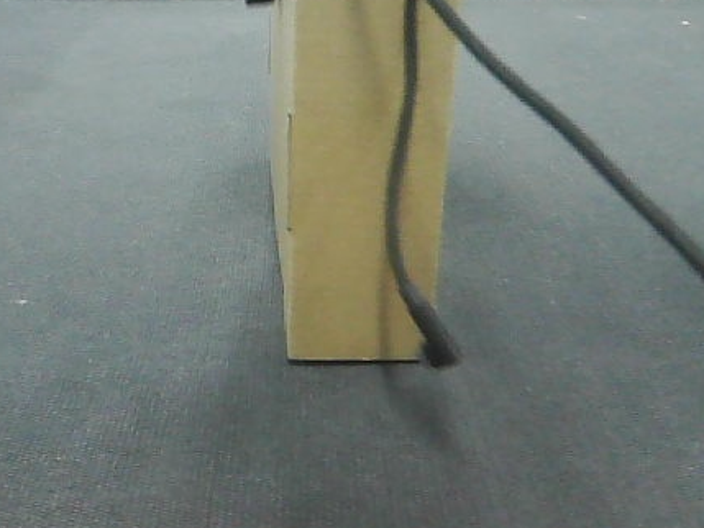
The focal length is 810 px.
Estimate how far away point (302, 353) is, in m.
0.303
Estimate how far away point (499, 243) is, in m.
0.408
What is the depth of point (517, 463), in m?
0.261
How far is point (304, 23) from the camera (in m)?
0.258
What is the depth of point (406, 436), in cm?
27.6
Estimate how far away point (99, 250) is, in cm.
41.5
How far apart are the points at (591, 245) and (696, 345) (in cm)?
9.0
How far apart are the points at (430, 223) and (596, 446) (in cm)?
9.2
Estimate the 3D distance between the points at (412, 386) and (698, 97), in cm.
45.7
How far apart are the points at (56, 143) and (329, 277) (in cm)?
33.4
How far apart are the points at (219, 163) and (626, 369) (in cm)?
30.2
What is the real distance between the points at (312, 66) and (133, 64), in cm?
52.3
